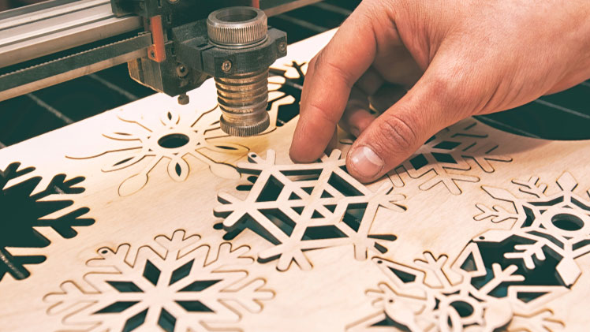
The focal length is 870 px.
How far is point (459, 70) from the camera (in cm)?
47.2
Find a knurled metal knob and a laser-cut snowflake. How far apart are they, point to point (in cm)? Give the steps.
Knurled metal knob: at (245, 83), depth ~ 47.2 cm
Laser-cut snowflake: at (571, 228), depth ~ 45.2 cm
Offset across the image ~ 18.6 cm
Depth offset = 47.2 - 45.2 = 2.0 cm
Distance = sqrt(offset across the image**2 + depth offset**2) = sqrt(18.6**2 + 2.0**2) = 18.7 cm
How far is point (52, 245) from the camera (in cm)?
43.2
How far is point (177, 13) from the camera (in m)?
0.468
